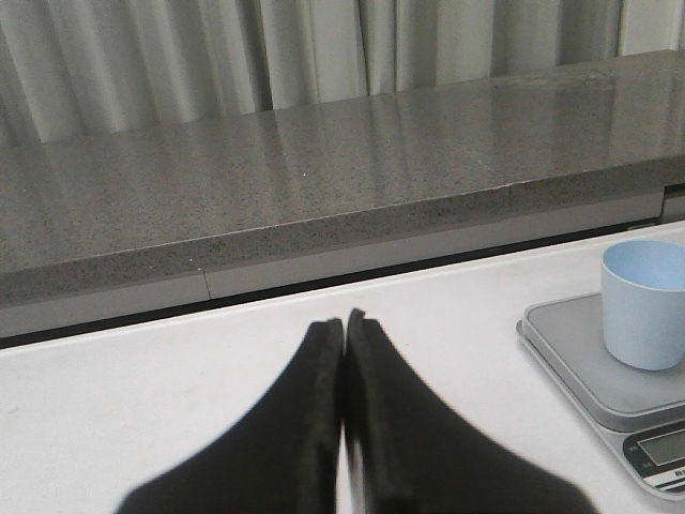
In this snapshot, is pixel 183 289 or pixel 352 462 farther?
pixel 183 289

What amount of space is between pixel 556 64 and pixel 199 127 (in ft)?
2.70

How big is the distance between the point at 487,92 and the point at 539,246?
1.625 feet

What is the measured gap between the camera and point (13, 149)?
1.10 m

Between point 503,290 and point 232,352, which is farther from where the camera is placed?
point 503,290

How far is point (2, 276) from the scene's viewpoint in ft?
1.87

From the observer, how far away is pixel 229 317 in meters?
0.61

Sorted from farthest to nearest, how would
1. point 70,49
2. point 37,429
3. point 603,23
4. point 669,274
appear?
point 603,23 → point 70,49 → point 37,429 → point 669,274

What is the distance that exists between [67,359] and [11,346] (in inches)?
3.74

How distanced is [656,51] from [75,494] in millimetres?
1399

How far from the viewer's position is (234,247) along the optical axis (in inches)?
23.71

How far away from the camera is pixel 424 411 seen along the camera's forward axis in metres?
0.08

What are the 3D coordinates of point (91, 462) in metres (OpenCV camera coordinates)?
(-0.210, 0.191, 0.442)

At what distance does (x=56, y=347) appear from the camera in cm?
59.4

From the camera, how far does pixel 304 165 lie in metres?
0.78

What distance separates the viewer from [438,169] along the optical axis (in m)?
0.70

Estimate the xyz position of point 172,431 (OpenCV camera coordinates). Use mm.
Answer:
(-149, 173, 464)

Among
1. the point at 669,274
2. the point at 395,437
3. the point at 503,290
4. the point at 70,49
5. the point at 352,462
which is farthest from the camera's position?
the point at 70,49

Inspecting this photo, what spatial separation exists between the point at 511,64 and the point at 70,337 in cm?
109.3

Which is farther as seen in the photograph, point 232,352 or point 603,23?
point 603,23

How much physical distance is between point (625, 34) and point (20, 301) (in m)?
1.30

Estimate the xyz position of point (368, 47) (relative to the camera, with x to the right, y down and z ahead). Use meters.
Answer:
(0.055, -0.404, 1.146)

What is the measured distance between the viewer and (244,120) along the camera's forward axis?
3.612 ft
